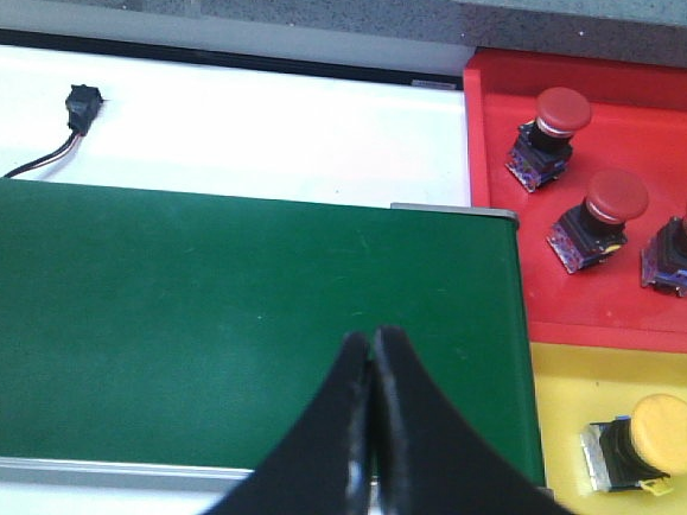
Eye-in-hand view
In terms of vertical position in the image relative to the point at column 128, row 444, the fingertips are further up.
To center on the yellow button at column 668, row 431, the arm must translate right.
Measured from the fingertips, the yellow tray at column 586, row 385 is 29.6 cm away.
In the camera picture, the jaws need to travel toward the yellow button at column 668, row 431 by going down.
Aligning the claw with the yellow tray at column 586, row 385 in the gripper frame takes 13.3 cm to the right and 15.8 cm down.
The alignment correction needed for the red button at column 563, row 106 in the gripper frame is 12.6 cm to the right and 0.2 cm up.
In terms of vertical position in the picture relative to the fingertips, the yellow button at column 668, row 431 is further down.
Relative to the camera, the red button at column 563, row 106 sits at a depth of 39.5 cm.
